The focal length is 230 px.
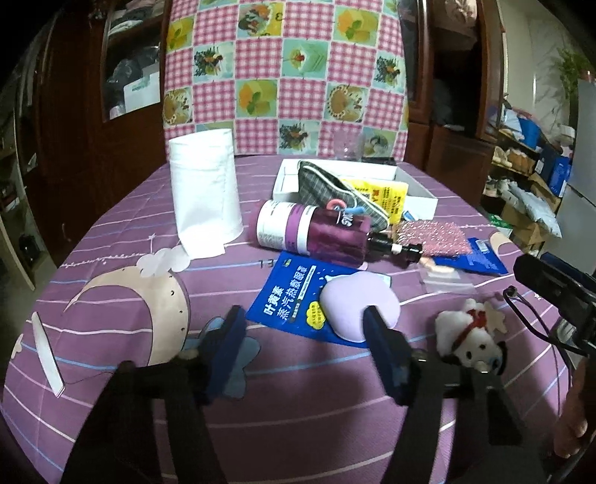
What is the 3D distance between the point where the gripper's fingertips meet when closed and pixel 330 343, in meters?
0.064

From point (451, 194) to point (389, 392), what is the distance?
0.545 metres

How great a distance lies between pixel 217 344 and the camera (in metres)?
0.078

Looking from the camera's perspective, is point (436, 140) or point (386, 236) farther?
point (436, 140)

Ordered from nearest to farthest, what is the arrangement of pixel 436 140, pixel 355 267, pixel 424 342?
1. pixel 424 342
2. pixel 355 267
3. pixel 436 140

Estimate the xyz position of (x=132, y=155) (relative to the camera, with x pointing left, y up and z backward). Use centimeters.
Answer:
(58.3, 32.2, -56.7)

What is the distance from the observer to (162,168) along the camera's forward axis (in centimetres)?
60.1

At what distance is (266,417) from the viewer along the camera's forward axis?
0.123m

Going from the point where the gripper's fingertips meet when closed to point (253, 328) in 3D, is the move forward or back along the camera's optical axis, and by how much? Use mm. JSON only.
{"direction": "forward", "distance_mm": 53}

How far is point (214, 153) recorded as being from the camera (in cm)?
21.2

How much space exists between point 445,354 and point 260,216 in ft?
0.745

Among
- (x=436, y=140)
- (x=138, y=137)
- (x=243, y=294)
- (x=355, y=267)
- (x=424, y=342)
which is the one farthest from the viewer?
(x=436, y=140)

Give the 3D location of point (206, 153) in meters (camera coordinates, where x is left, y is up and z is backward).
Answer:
(0.100, 0.100, -0.207)

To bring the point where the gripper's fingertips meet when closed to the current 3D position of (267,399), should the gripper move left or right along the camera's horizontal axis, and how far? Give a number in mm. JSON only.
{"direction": "left", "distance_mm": 25}

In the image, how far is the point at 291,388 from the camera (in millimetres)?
142

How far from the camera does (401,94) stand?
0.514 meters

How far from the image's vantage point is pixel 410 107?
57.4 centimetres

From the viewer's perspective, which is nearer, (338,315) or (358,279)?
(338,315)

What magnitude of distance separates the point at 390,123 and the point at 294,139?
0.301 meters

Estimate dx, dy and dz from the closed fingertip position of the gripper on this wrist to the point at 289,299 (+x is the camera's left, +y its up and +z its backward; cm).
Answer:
(1.2, -1.1, -7.6)

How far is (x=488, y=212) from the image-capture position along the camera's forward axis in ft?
3.133

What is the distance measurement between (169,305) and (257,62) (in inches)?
23.52

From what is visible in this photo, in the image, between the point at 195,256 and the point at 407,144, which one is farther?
the point at 407,144

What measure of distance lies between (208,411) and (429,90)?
35.30 inches

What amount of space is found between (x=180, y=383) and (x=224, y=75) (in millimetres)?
675

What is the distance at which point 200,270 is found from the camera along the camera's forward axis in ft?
0.793

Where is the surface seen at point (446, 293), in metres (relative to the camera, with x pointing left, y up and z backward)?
(-0.158, -0.048, -0.213)
